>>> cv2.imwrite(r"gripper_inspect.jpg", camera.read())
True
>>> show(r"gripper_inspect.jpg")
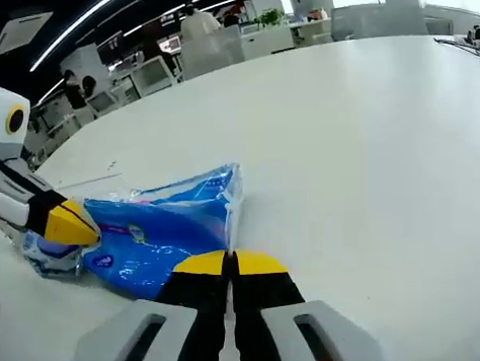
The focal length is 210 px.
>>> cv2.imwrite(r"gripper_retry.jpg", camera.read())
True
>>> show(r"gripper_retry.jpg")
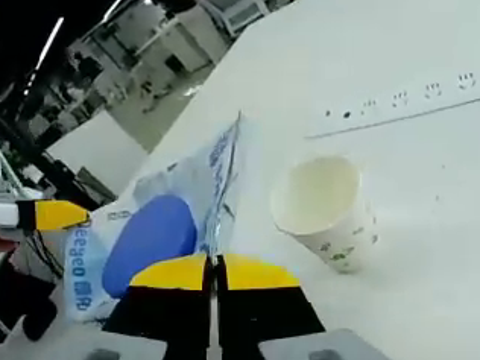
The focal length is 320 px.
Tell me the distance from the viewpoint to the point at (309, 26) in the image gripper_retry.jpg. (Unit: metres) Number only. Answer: 0.65
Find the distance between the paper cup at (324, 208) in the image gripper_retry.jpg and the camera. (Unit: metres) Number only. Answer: 0.21
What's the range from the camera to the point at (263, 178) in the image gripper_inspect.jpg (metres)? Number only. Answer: 0.20
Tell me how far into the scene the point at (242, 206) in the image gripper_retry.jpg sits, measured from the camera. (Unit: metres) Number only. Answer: 0.41
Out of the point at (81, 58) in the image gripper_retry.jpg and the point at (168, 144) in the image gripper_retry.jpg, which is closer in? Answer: point at (168, 144) in the image gripper_retry.jpg
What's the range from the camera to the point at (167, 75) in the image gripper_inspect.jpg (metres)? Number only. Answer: 2.13
